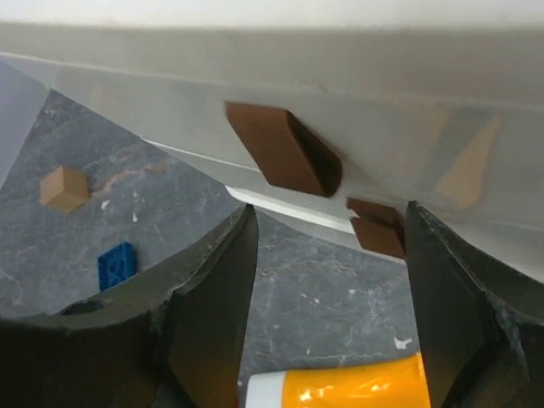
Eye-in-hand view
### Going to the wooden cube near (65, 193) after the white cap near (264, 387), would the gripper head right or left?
left

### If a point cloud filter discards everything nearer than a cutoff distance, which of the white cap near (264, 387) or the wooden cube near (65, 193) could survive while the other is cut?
the wooden cube

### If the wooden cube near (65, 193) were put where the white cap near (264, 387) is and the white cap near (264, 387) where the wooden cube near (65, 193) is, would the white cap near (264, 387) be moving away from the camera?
yes

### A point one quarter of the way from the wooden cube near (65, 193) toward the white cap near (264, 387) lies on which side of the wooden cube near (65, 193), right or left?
right

